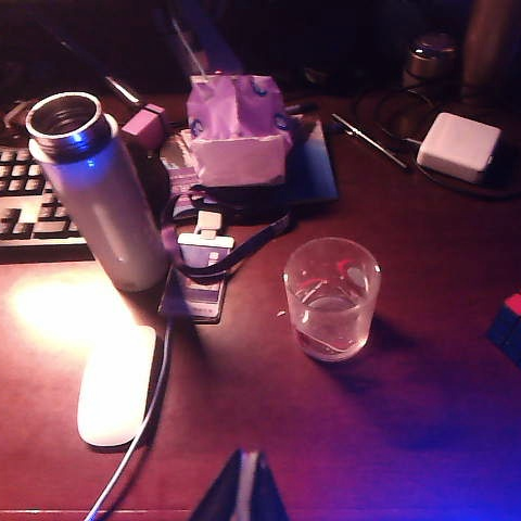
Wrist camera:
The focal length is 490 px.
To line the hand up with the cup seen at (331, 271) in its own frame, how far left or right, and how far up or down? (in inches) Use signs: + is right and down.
(1.6, 5.9)
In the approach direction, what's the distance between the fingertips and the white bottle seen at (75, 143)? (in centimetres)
30.2
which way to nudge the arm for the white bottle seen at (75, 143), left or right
left
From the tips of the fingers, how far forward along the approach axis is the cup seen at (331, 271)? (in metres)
0.332
